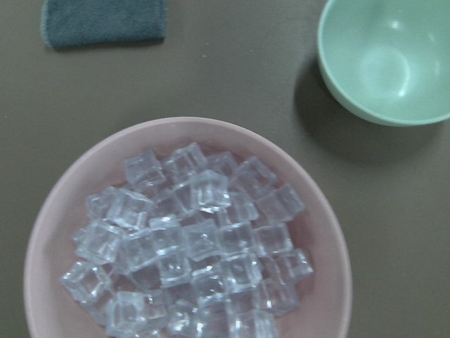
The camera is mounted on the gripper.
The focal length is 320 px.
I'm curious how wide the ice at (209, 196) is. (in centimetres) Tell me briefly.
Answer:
To fit around the ice at (209, 196), the fingers should spread 2.7 cm.
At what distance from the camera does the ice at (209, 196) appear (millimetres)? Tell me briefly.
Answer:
Measured from the camera, the ice at (209, 196) is 224 mm away.
